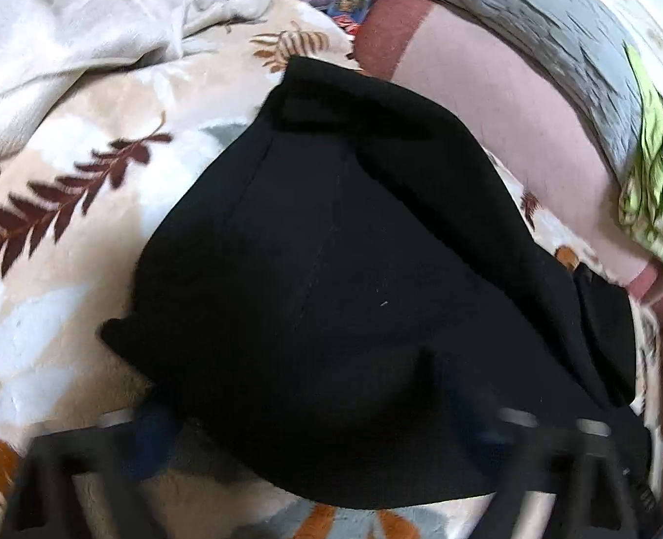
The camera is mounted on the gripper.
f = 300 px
Q: I want to know how far the spot at 132,314 is from the camera. (Unit: centimetres) Tell me briefly.
A: From where the picture was taken, the spot at 132,314 is about 9.6 cm away.
Q: i need the depth for the spot at 305,469
(Unit: centimetres) Tell me briefly.
A: The camera sees the spot at 305,469 at a depth of 9.3 cm.
Q: What is the distance between the camera and the spot at 245,522, in centimetres? Tell me briefly.
A: From where the picture was taken, the spot at 245,522 is about 8.1 cm away.
Q: Between the spot at 245,522 and the pink bolster at 503,121, how far is it, in centimetres? Tell me briefly.
A: Between the pink bolster at 503,121 and the spot at 245,522, the distance is 52.8 cm.
Q: Depth of the pink bolster at 503,121 from the viewer, in centimetres? Tell me briefly.
A: From the lens, the pink bolster at 503,121 is about 37.2 cm away.
